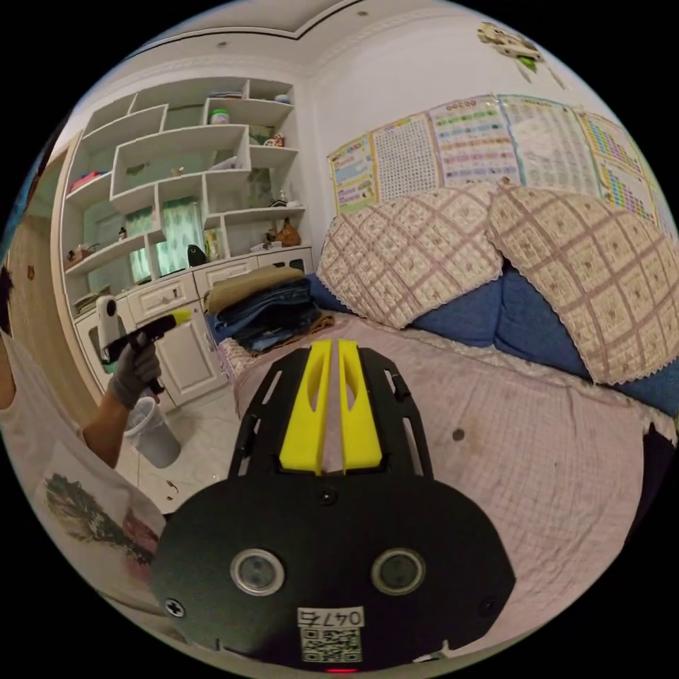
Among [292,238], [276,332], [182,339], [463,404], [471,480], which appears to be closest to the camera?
[471,480]

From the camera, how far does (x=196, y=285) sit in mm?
1216

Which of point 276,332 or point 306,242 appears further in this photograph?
point 306,242

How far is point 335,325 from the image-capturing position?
0.975m

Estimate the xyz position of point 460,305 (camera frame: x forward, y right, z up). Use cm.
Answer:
(65.2, 44.4, 14.2)

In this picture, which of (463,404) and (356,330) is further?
(356,330)

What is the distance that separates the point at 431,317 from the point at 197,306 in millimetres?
1555

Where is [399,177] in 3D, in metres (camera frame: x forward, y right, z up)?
(1.038, 0.402, 1.135)

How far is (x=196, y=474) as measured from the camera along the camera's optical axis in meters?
0.877

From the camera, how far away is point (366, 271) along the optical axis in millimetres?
952

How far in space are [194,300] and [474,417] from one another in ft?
5.663

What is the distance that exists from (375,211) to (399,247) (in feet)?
1.050

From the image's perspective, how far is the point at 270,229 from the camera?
201.7 cm

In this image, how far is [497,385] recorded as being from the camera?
45.6cm

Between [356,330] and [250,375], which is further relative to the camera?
[356,330]

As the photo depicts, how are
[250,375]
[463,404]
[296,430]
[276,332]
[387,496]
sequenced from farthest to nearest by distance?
[276,332] → [250,375] → [463,404] → [296,430] → [387,496]

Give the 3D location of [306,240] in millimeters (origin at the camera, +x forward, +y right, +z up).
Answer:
(1755, -331, 1003)

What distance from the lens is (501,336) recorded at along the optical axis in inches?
23.46

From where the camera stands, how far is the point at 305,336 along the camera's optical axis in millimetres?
916

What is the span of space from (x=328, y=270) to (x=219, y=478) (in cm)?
139.3

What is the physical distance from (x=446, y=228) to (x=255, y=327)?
35.73 inches

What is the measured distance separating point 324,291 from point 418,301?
60.7 centimetres

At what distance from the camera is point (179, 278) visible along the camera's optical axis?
110.8 cm
